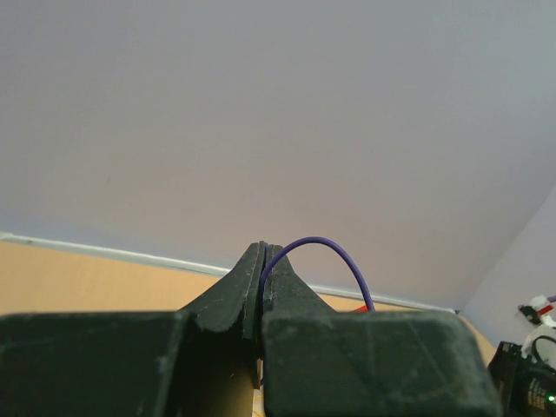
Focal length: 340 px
Pixel (354, 302) has a depth from the camera of 78.7 cm.
The real-world distance between pixel (354, 302) and pixel (83, 58) is approximately 69.2 cm.
For pixel (237, 16) versus pixel (313, 112), closer to the camera is pixel (237, 16).
Between pixel (51, 242) and pixel (83, 58), the more distant from the lens is pixel (51, 242).
The camera sees pixel (78, 301) at a depth of 47.9 cm.
